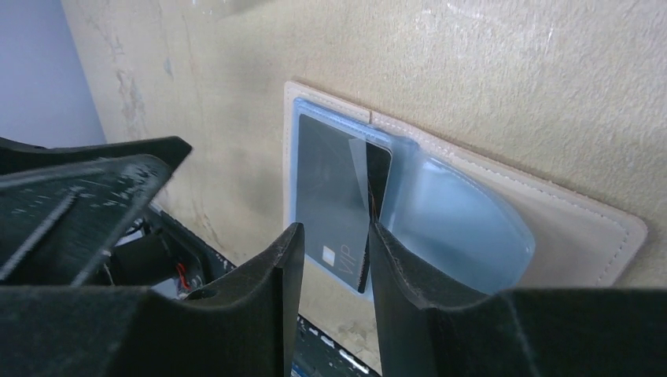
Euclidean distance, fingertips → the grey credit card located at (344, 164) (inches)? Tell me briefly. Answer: Close to 1.2 inches.
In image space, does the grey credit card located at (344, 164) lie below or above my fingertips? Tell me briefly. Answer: The grey credit card located at (344, 164) appears above the fingertips in the photo.
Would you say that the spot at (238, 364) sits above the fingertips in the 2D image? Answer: No.
